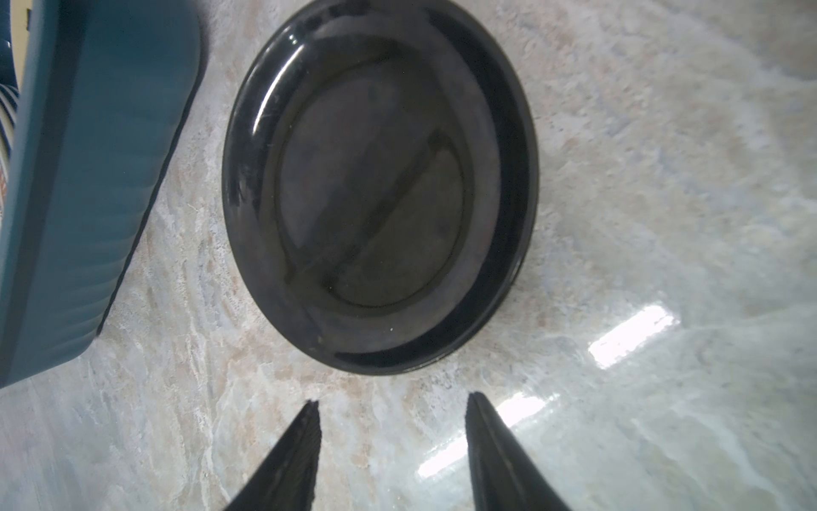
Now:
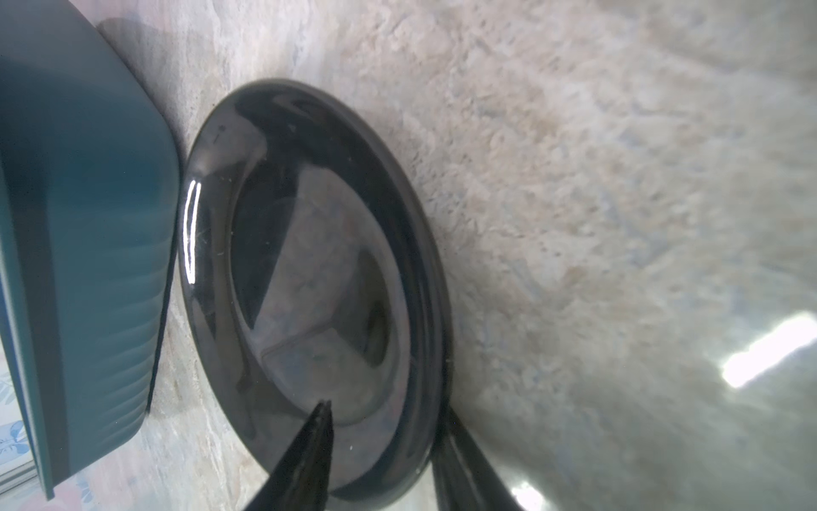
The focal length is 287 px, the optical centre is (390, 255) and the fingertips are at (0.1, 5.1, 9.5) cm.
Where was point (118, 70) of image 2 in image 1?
out of view
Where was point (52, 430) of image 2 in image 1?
[15, 300]
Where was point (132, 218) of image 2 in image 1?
[155, 88]
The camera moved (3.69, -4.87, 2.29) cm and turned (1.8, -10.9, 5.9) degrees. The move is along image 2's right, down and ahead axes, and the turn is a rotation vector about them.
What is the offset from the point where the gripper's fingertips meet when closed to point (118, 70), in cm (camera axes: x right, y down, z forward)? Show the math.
Match in image 1: out of view, so can't triangulate
Estimated depth ≈ 16.6 cm
Right of the camera ≈ -15.8 cm
Down from the camera ≈ -10.1 cm
Offset = (right, down, depth) - fingertips = (-15.8, -10.1, 16.6) - (0.1, 5.1, 9.5) = (-15.9, -15.2, 7.1) cm
Between the fingers? no
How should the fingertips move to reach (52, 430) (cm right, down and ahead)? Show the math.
Match in image 1: (15, 300)
Lens distortion: small, but non-square pixels can throw off triangulation
Estimated depth ≈ 18.9 cm
Right of the camera ≈ -22.4 cm
Down from the camera ≈ 10.9 cm
Offset = (right, down, depth) - fingertips = (-22.4, 10.9, 18.9) - (0.1, 5.1, 9.5) = (-22.5, 5.8, 9.4) cm
Between the fingers? no
